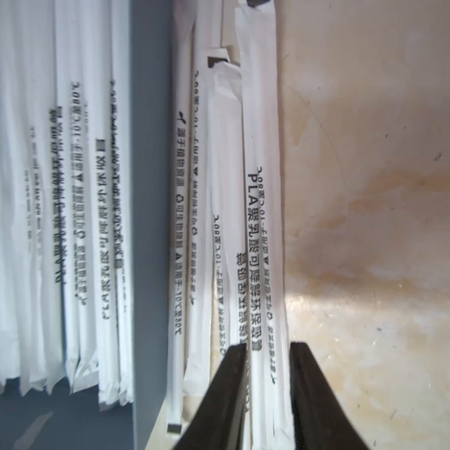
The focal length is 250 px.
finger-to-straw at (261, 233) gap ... 6.0 centimeters.
